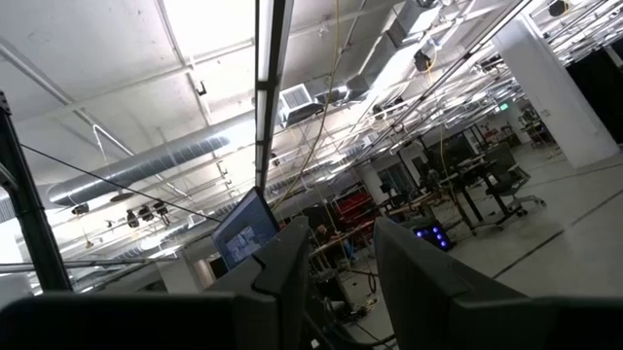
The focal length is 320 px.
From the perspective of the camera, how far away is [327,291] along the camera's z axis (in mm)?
4207

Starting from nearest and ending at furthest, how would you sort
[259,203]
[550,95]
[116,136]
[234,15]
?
[259,203]
[234,15]
[116,136]
[550,95]

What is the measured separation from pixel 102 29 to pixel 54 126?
120.1cm

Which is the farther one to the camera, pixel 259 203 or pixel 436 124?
pixel 436 124

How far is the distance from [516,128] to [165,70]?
227.54 inches

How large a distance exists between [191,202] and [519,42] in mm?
6182

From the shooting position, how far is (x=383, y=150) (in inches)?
226.32

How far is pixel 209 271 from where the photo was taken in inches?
217.83

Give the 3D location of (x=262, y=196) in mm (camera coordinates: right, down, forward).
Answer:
(-176, 73, 1128)

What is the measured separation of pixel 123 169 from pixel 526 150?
20.968ft

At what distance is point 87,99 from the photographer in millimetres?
2793

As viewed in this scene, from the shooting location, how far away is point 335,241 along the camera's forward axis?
5.666m

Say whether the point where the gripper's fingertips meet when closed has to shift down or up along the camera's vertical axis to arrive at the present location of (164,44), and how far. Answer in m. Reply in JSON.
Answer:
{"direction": "up", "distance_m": 1.144}

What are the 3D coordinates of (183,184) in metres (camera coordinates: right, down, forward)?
(-2.090, 0.126, 5.139)

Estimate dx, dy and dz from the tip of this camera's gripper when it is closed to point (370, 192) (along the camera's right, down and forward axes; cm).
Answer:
(105.6, 28.2, 566.0)

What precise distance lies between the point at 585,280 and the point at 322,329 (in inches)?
113.29

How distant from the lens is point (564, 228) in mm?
3461

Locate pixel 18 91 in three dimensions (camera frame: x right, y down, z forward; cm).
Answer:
(-227.6, -65.8, 243.8)

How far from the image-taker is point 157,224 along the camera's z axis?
5299 millimetres

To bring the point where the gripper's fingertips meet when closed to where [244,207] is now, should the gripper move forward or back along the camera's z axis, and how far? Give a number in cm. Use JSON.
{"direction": "forward", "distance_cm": 112.6}

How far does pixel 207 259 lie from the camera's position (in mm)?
5607

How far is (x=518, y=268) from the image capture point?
313.6 centimetres

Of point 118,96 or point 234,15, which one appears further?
point 118,96

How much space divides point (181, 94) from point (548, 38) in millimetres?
5951

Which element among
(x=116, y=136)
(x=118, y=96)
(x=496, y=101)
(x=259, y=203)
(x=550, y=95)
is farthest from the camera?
(x=496, y=101)

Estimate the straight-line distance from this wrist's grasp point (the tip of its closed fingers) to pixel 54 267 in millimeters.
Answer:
746
